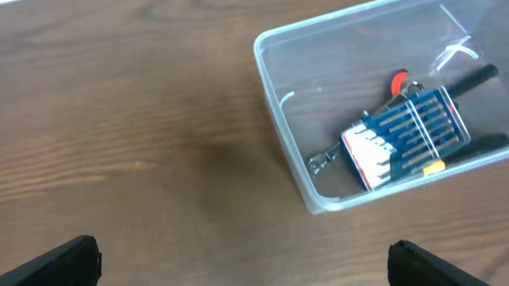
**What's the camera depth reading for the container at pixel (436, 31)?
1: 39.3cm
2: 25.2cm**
1

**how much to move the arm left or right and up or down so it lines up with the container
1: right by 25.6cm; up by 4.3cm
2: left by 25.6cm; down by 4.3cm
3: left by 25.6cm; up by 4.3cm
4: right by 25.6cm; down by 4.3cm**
1

